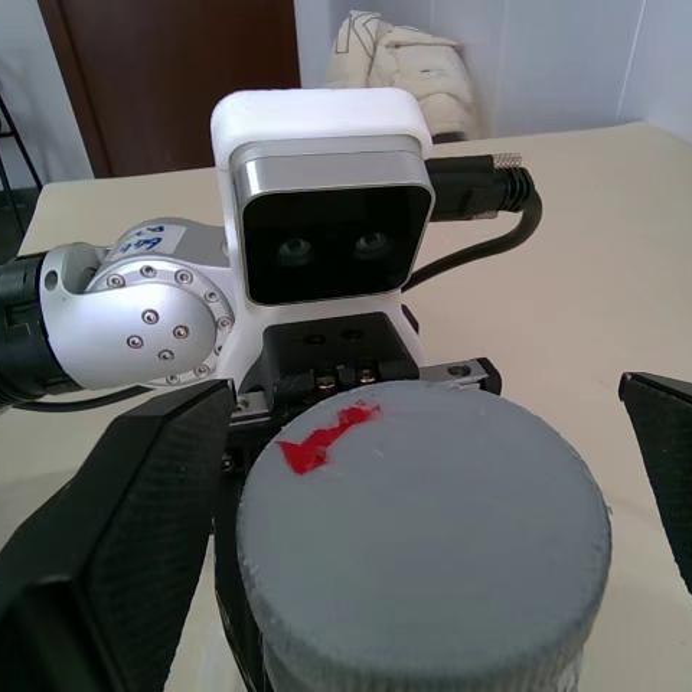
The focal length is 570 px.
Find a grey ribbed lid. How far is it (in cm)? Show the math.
Location: (434, 558)
Opposite edges: (240, 537), (609, 537)
Apparent size = 609 - 240 = 369 px
Physical size ≈ 4.6 cm
Distance = focal length × physical size / apparent size = 570 × 4.6 / 369 = 7.1 cm
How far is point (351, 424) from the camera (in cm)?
8.3
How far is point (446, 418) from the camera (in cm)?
8.4
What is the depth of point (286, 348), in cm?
15.4
